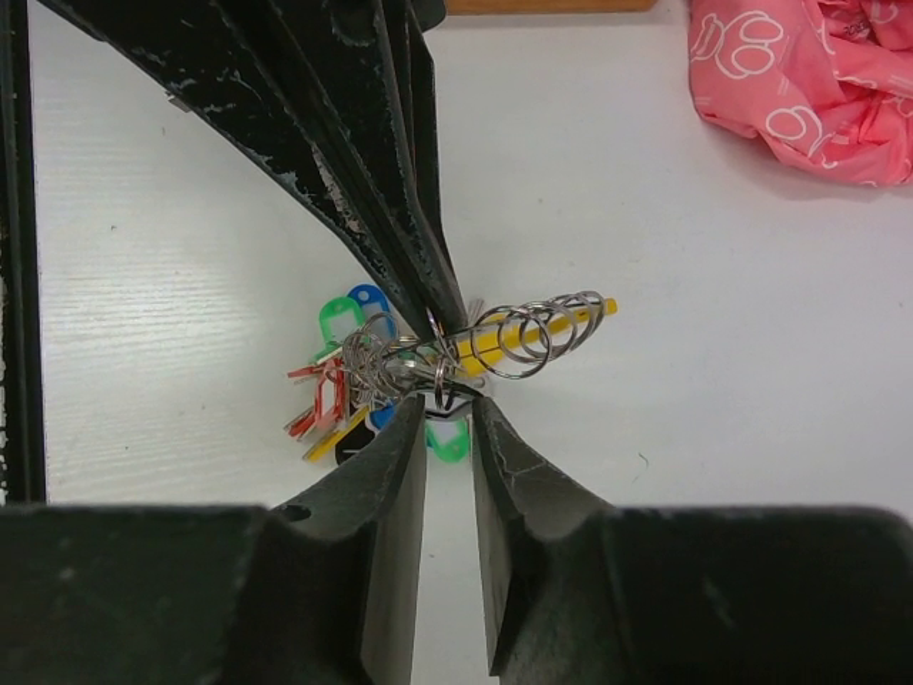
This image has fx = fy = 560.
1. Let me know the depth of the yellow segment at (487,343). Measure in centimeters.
It's about 15.7 cm away.
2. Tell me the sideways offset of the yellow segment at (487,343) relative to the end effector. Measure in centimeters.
Roughly 1.1 cm to the right for the yellow segment at (487,343).
